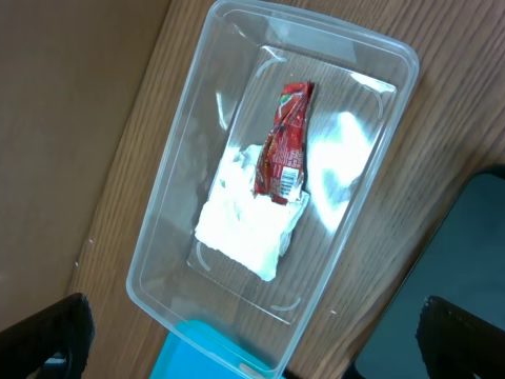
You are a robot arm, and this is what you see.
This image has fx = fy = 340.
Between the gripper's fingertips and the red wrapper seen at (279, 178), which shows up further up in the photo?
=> The red wrapper seen at (279, 178)
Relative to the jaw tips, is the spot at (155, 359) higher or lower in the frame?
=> Lower
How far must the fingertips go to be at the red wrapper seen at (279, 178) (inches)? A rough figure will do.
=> Roughly 10 in
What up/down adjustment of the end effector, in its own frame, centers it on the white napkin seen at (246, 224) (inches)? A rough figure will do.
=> Down 5 in
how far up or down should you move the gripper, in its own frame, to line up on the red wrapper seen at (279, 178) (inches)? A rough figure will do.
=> Down 3 in
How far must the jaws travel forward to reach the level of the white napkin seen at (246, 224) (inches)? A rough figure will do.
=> Roughly 10 in
